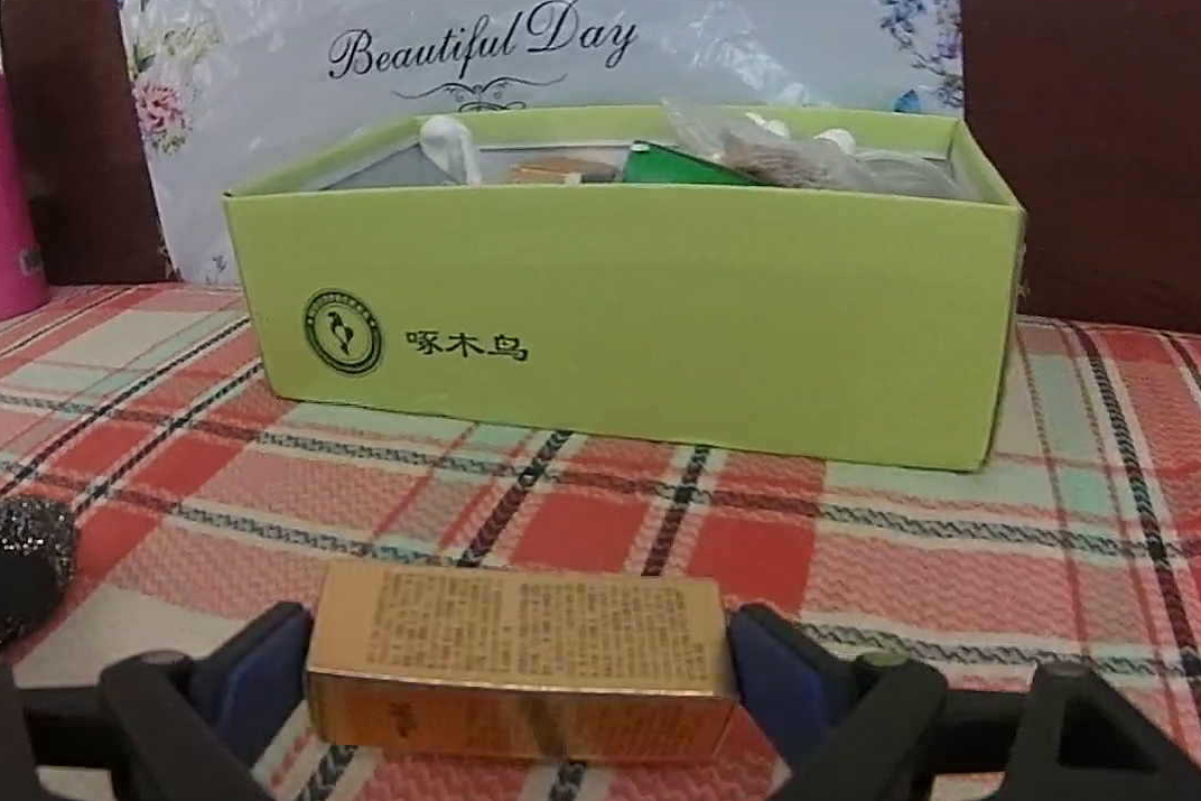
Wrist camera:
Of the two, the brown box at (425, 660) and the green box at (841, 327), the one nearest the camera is the brown box.
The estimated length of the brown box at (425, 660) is 0.067 metres.
